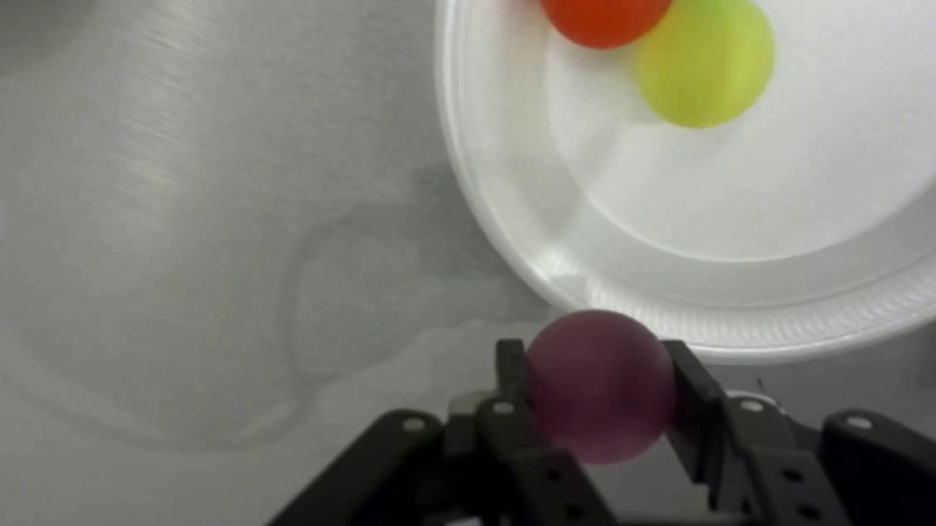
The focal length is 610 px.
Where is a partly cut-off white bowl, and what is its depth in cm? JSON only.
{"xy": [784, 233], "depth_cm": 23.6}
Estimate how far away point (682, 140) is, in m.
0.218
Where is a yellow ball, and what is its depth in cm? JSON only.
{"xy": [706, 51], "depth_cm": 17.2}
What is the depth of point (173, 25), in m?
0.207
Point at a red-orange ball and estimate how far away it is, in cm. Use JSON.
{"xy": [622, 26], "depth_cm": 16.8}
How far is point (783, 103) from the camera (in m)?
0.209
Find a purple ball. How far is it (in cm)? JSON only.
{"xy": [599, 362], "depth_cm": 13.9}
